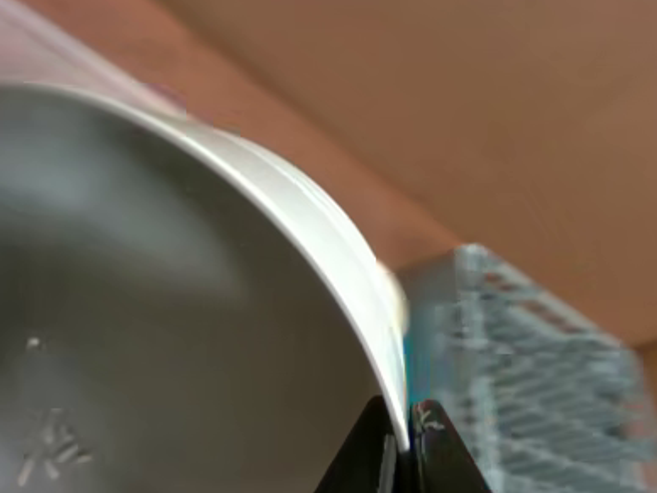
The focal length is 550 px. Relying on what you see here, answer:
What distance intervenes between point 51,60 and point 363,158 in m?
0.420

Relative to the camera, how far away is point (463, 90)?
61.2cm

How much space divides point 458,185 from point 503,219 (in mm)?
108

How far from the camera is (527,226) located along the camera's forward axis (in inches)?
31.55

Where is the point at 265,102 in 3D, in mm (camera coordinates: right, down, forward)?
(-72, -167, 648)

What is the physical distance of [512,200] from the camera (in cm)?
75.7

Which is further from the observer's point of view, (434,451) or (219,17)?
(219,17)

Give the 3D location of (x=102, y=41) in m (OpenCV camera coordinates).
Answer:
(-0.202, -0.186, 0.521)

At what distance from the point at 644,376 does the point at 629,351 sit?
82mm

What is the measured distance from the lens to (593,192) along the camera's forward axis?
73.0 centimetres

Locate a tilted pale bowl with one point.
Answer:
(115, 310)

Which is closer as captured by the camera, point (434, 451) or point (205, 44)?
point (434, 451)

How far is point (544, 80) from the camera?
0.589 m

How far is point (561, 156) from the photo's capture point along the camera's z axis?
0.681 m

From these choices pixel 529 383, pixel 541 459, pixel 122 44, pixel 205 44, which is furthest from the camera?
pixel 529 383

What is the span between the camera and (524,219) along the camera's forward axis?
0.791 m

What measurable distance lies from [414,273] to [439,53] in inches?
9.83

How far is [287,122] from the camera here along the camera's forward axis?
2.184 ft
